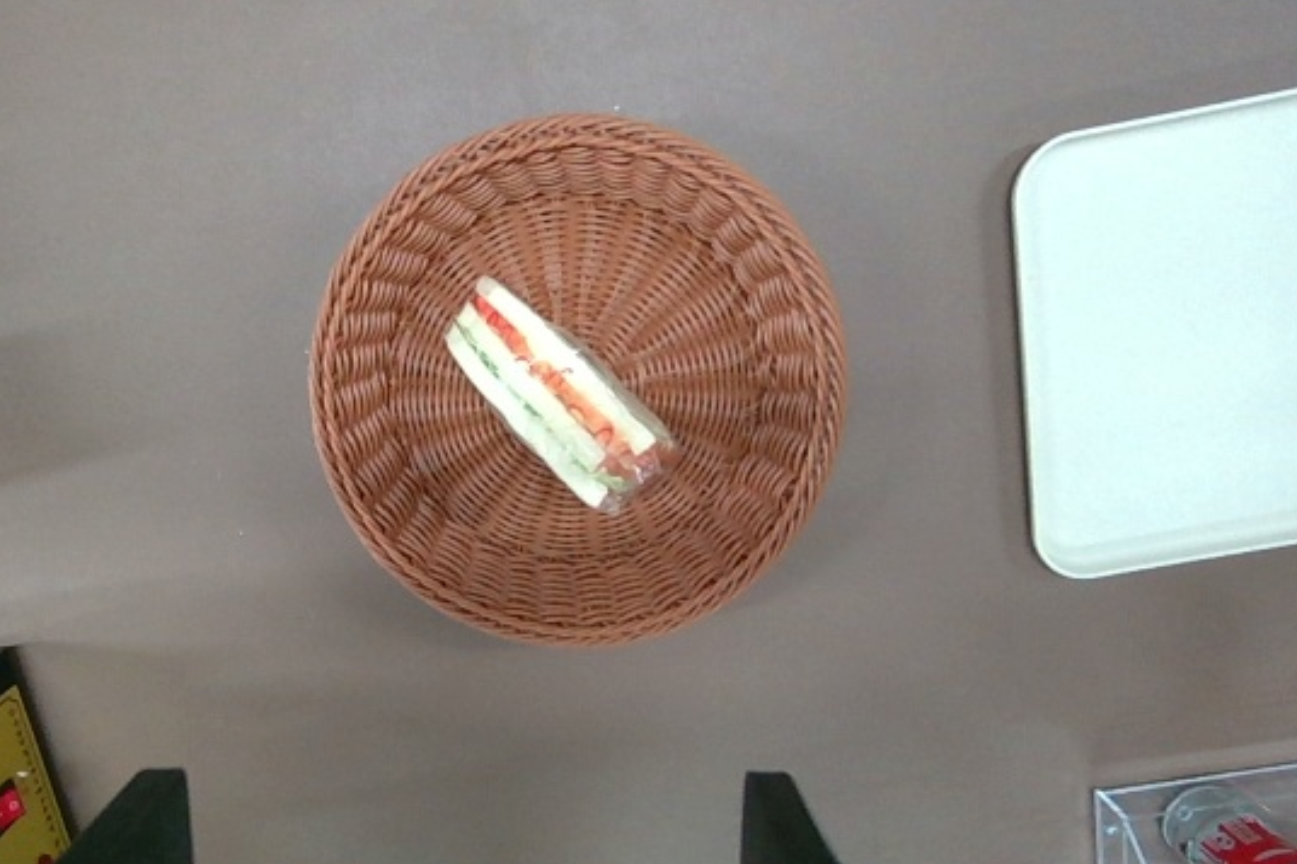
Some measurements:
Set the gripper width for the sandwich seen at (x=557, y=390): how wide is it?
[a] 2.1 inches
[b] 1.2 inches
a

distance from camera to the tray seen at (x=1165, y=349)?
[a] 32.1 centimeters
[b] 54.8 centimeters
b

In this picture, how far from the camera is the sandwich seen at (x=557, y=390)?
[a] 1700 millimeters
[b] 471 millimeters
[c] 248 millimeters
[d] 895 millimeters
b

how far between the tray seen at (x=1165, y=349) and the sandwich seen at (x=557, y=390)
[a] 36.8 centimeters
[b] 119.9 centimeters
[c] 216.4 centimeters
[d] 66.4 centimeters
a

